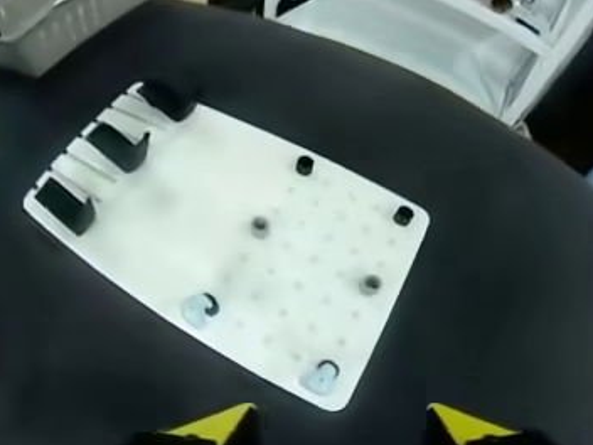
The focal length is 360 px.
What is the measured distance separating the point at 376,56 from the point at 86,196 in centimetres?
32.1

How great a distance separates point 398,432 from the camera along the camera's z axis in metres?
0.18

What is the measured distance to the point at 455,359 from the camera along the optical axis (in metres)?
0.20

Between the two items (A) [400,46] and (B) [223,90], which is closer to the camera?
(B) [223,90]

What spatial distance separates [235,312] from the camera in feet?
0.69

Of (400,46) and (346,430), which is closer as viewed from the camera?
(346,430)

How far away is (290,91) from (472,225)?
0.20 m

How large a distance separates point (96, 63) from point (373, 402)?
17.30 inches

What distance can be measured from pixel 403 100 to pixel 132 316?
0.987ft

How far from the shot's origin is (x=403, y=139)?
11.81 inches

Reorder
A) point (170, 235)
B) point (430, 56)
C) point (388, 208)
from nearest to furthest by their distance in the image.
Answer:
1. point (170, 235)
2. point (388, 208)
3. point (430, 56)

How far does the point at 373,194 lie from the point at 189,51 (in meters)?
0.26

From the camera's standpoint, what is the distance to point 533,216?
0.900 ft

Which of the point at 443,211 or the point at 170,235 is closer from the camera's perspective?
the point at 170,235

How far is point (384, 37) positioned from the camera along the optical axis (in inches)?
57.34

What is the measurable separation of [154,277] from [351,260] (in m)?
0.13

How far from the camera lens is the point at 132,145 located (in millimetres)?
232

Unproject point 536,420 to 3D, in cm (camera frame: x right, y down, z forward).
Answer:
(17.1, 13.8, 18.3)

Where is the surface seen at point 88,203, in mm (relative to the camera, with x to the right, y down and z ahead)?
(-142, -19, 214)

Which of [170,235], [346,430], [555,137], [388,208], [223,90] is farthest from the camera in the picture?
[555,137]

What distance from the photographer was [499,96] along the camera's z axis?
133.2 cm

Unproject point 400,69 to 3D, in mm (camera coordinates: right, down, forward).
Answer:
(106, -173, 358)

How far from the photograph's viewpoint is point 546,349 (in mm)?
211
